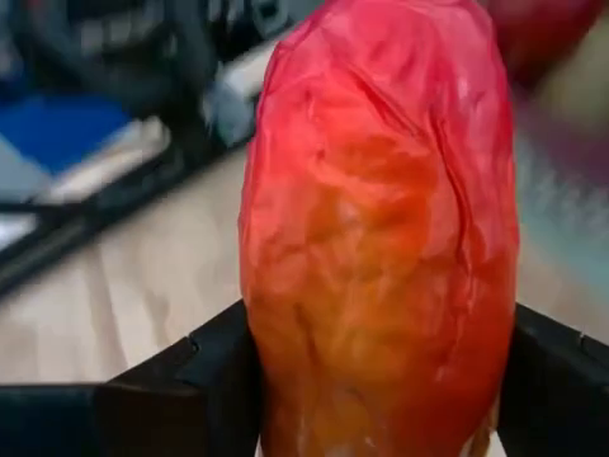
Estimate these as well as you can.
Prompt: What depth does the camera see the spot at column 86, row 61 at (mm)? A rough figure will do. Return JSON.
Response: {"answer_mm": 314}

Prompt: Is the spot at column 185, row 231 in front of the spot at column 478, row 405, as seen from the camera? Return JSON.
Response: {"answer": false}

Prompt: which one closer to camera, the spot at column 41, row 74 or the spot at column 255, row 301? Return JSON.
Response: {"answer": "spot at column 255, row 301"}

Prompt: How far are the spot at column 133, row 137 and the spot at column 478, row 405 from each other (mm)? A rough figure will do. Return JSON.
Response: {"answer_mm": 662}

